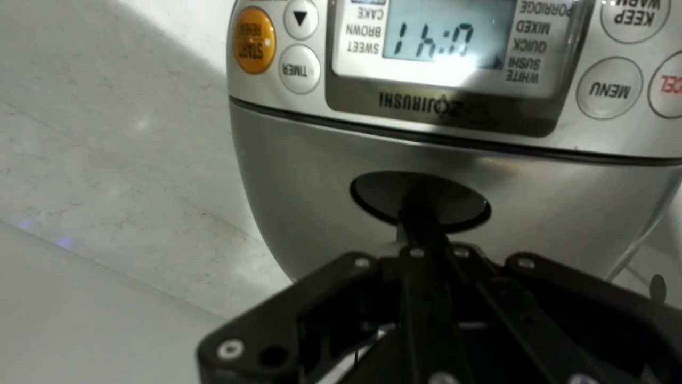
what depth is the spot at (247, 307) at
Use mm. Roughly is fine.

~714mm

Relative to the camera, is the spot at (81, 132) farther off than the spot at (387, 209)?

Yes

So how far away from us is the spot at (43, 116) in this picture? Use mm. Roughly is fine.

~589mm

